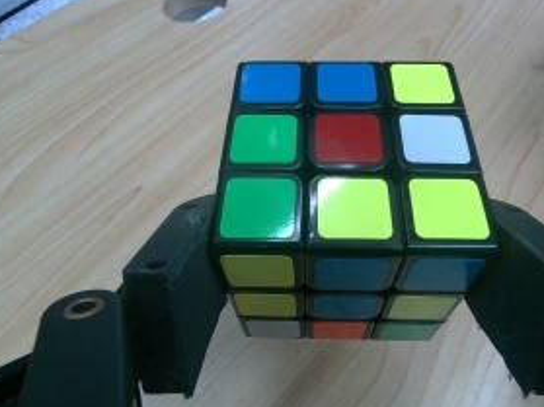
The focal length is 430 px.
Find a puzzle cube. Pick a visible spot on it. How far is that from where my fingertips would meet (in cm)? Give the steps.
Where the fingertips would meet: at (342, 241), depth: about 11.4 cm
Puzzle cube: at (353, 246), depth: about 8.2 cm
Ahead = object depth - fingertip depth = 8.2 - 11.4 = -3.2 cm
Right of the fingertips: about 0.0 cm
Down from the fingertips: about -0.1 cm
Straight-line distance = sqrt(ahead^2 + right^2 + down^2) = sqrt((-3.2)^2 + 0.0^2 + (-0.1)^2) = 3.2 cm
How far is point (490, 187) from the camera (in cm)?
22.1
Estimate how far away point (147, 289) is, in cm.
7.0
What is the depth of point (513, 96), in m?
0.256
